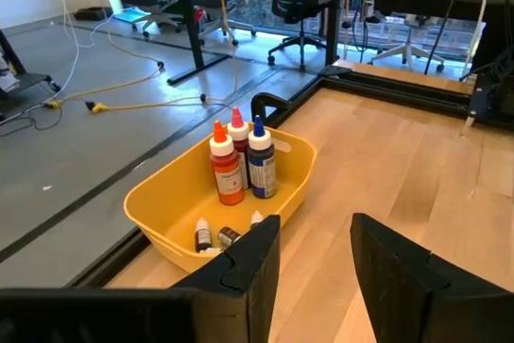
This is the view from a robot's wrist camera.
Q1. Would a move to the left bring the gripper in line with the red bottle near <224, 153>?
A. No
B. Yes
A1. B

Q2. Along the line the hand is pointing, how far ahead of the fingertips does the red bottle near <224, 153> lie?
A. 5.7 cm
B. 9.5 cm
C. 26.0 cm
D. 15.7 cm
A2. C

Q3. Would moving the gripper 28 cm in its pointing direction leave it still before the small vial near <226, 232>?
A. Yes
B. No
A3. B

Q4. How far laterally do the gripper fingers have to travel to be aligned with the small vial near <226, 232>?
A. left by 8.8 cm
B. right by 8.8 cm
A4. A

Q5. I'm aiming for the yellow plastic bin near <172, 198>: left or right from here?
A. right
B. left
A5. B

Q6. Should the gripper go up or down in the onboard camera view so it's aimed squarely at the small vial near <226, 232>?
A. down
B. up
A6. A

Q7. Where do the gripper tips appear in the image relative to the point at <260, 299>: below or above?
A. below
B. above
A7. B

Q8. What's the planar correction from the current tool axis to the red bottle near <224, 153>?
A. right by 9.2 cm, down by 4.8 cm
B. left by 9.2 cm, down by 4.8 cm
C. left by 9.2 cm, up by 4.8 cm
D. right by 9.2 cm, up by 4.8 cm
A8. B

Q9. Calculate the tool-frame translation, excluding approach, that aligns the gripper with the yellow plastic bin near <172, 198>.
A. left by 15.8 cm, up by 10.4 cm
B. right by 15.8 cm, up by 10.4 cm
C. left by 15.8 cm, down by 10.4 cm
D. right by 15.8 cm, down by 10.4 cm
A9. C

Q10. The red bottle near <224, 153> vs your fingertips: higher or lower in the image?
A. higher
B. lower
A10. A

